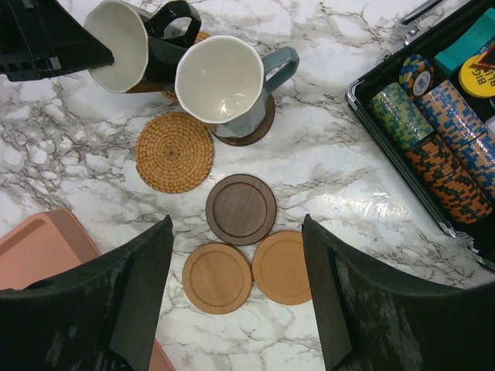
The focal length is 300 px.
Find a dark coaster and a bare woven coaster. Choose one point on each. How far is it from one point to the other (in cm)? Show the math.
Dark coaster: at (241, 204), depth ≈ 38.1 cm
Bare woven coaster: at (174, 147), depth ≈ 39.7 cm
Difference across the image ≈ 11.5 cm
Depth difference = 39.7 − 38.1 = 1.6 cm
Total distance = √(difference across the image² + depth difference²) = √(11.5² + 1.6²) = 11.6 cm
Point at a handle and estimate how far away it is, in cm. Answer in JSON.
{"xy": [286, 57], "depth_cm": 28.1}
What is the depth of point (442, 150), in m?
0.315
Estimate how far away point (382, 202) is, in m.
0.365
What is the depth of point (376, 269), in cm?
8.6
